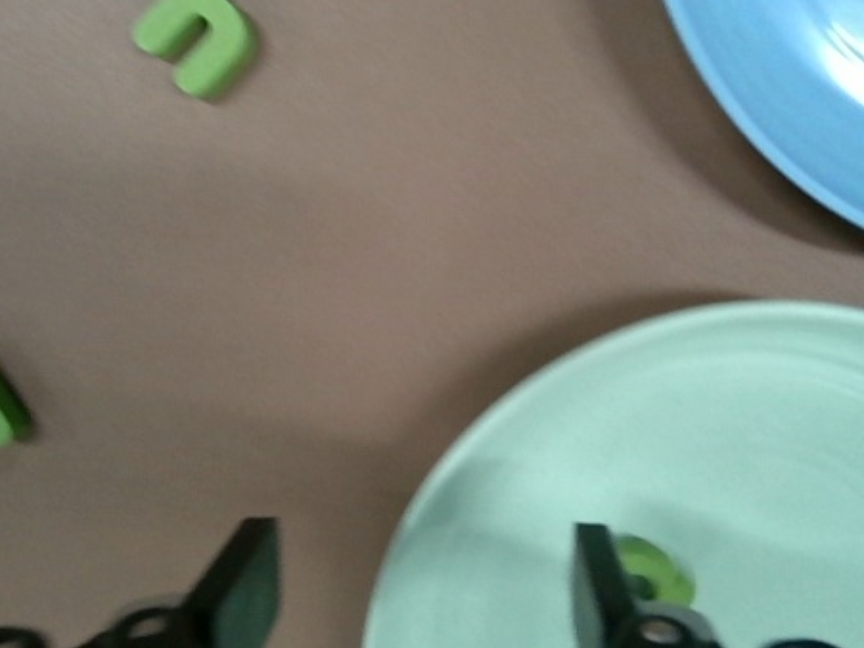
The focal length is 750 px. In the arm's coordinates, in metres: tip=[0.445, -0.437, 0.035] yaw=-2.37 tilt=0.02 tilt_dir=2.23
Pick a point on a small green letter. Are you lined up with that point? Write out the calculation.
Small green letter: at (648, 566)
Going straight down, the gripper lands at: (430, 536)
Error right in the picture ≈ 0.055 m
Error up in the picture ≈ -0.012 m
Picture right, in the arm's axes = (cos(yaw), sin(yaw)) = (cos(-2.37), sin(-2.37)) = (-0.717, -0.697)
Picture up, in the arm's axes = (-sin(yaw), cos(yaw)) = (0.697, -0.717)
Move = error right · picture right + error up · picture up = 0.055 · (-0.717, -0.697) + (-0.012) · (0.697, -0.717) = (-0.048, -0.030) m
New position = tip + move = (0.445, -0.437) + (-0.048, -0.030) = (0.397, -0.467) m
Distance to move = √((-0.048)² + (-0.030)²) = 0.057 m
Lined up (within 0.02 m)? 0.057 ≥ 0.02, so no
